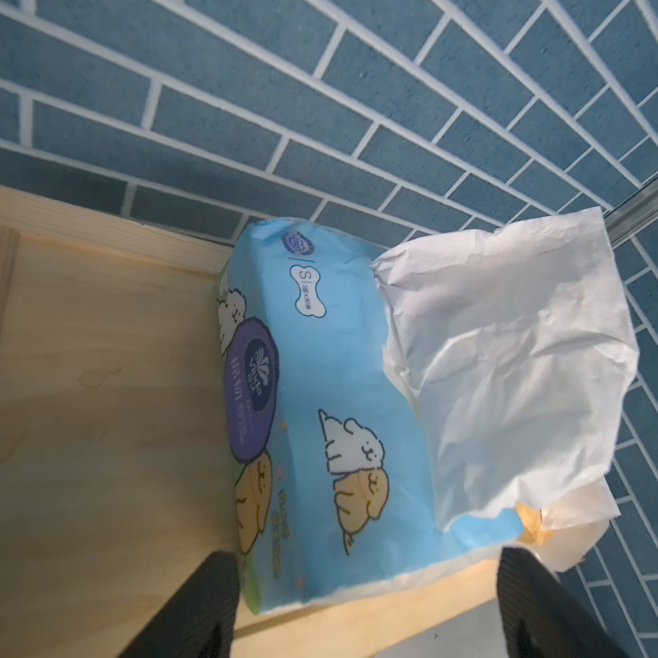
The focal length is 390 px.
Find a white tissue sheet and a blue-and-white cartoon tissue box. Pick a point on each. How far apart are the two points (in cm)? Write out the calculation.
White tissue sheet: at (510, 350), depth ≈ 15.3 cm
Blue-and-white cartoon tissue box: at (335, 503), depth ≈ 11.9 cm
Gap across the image ≈ 7.8 cm
Depth gap = 15.3 - 11.9 = 3.4 cm
Total distance = √(gap across the image² + depth gap²) = √(7.8² + 3.4²) = 8.5 cm
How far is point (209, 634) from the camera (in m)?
0.075
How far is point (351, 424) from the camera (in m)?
0.134
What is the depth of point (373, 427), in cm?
13.8
